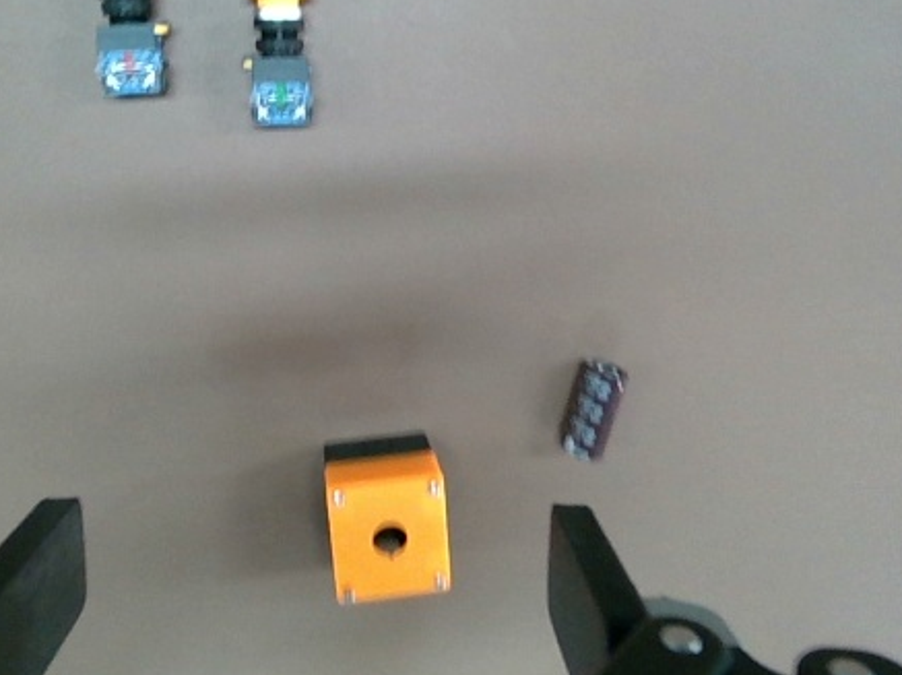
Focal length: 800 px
Before the grasp: does the orange box fit within a 0.2 m grip aperture?
[A] Yes
[B] No
Answer:
[A] Yes
